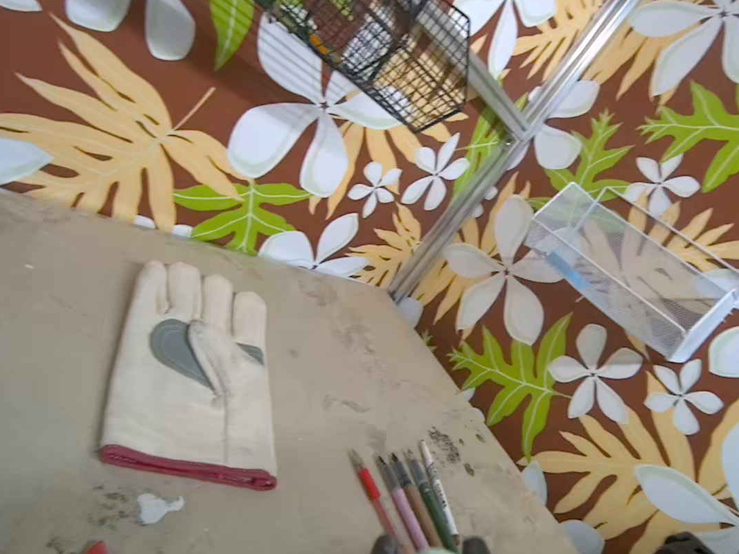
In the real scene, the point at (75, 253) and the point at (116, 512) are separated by 0.251 meters, point to point.
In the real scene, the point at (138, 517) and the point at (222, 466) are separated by 0.065 meters, point to point.
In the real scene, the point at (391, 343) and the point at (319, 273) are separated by 0.159 meters, point to point.
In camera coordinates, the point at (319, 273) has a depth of 0.780 meters.
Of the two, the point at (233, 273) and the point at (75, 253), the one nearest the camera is the point at (75, 253).
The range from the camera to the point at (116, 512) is 0.308 meters.
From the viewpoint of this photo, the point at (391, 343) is 0.745 meters away.
